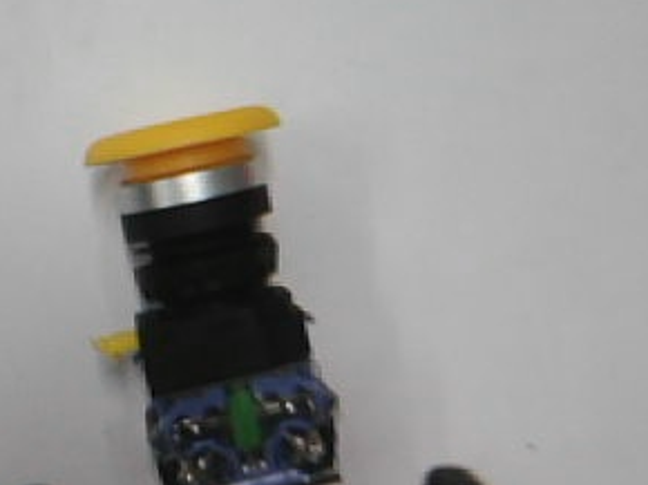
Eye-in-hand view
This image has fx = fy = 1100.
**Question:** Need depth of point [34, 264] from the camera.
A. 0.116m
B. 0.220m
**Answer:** B. 0.220m

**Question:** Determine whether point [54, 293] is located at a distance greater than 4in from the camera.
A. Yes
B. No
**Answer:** A. Yes

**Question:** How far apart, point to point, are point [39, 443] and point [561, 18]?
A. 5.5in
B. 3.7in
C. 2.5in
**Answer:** A. 5.5in

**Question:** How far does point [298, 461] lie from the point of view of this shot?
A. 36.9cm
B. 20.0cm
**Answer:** B. 20.0cm

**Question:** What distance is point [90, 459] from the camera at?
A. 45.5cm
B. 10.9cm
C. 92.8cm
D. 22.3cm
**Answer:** D. 22.3cm

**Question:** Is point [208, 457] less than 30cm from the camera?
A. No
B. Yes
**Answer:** B. Yes

